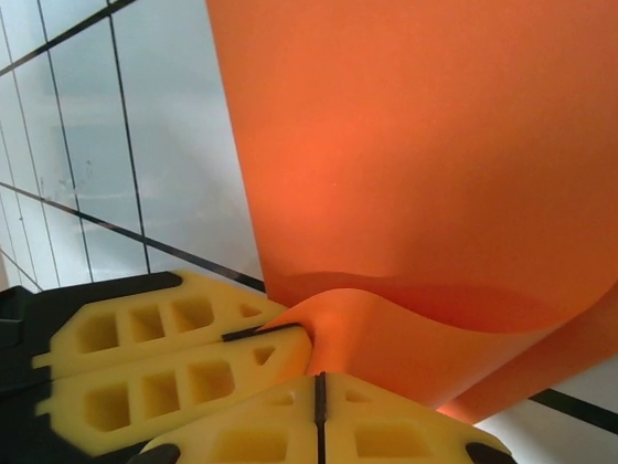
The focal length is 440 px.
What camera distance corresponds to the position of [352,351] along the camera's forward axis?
4.29 inches

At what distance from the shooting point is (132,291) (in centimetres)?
12.1

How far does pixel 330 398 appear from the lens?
0.077 meters

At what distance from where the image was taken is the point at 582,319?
73 mm

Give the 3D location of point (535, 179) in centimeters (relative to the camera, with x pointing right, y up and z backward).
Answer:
(3.9, 0.9, -7.4)

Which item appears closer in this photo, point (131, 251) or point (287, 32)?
point (287, 32)

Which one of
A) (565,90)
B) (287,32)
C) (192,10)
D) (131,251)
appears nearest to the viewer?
(565,90)

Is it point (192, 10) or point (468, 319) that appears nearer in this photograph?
point (468, 319)

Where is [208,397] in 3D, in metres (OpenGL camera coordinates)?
(-0.025, -0.041, -0.107)

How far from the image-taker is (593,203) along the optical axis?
6.8 cm

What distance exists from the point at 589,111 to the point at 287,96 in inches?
2.79

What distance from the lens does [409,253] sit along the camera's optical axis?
0.316 feet

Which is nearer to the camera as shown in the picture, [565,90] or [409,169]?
[565,90]

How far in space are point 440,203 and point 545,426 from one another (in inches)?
1.86

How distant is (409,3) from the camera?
3.31 inches

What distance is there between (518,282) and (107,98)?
0.643 feet

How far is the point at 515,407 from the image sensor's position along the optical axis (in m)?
0.085

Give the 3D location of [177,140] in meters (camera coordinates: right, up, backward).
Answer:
(-0.049, 0.034, -0.164)

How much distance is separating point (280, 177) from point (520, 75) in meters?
0.068

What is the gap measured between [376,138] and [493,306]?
4.3cm

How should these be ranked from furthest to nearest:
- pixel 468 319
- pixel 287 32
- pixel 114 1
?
1. pixel 114 1
2. pixel 287 32
3. pixel 468 319

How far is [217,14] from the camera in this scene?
12.9cm

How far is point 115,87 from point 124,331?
129 mm
